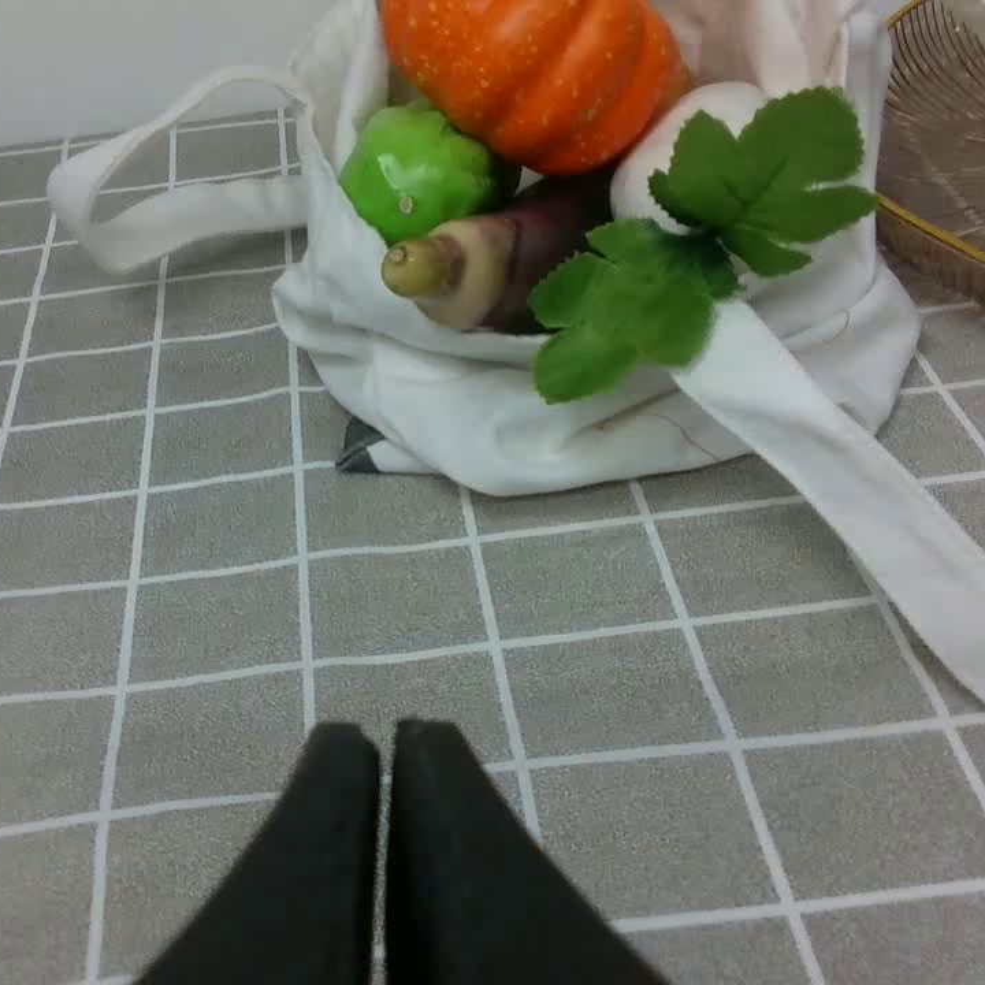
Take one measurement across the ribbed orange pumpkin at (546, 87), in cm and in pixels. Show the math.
True size ≈ 7.2 cm
Edges: (419, 87), (683, 87)
Size in the image = 683 − 419 = 264 px
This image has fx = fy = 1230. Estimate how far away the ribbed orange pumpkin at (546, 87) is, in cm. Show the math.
Distance from the camera = focal length × true size / size in the image = 1230 × 7.2 / 264 = 33.5 cm
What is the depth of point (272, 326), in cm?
40.3
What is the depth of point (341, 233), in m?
0.32
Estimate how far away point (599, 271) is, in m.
0.29
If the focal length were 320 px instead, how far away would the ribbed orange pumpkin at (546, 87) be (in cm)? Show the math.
Distance from the camera = focal length × true size / size in the image = 320 × 7.2 / 264 = 8.7 cm
